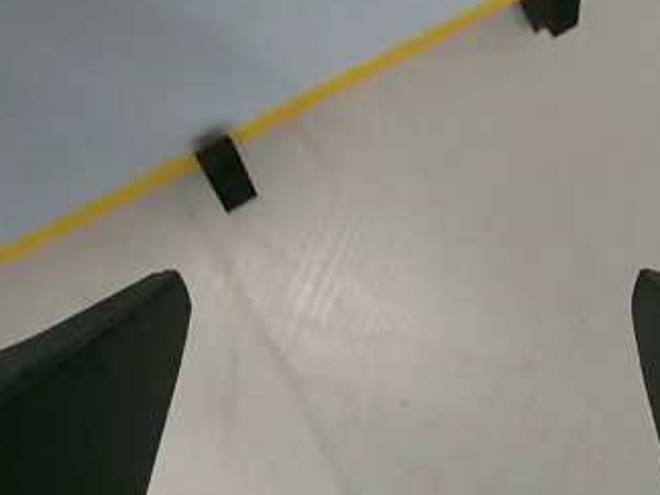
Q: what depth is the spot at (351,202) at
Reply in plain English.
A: 33.3 cm, roughly.
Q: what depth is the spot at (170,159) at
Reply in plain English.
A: 27.6 cm, roughly.
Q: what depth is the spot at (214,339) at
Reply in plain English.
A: 32.5 cm, roughly.
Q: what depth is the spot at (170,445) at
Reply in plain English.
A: 32.6 cm, roughly.
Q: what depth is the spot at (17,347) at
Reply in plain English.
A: 11.1 cm, roughly.
